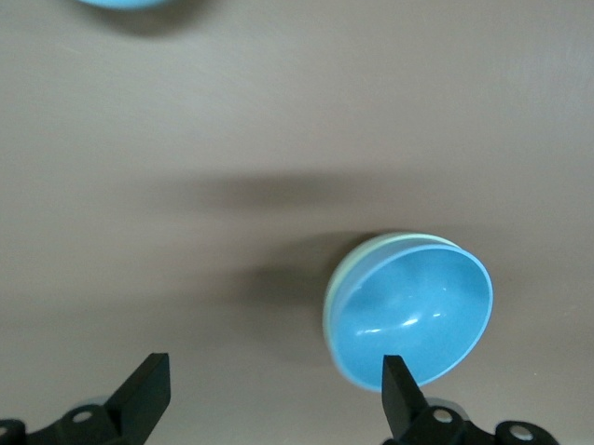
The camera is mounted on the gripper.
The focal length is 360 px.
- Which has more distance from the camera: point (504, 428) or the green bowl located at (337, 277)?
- The farther one is the green bowl located at (337, 277).
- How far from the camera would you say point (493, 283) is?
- Roughly 35.6 cm from the viewpoint.
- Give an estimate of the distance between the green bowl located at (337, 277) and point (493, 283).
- roughly 17.6 cm
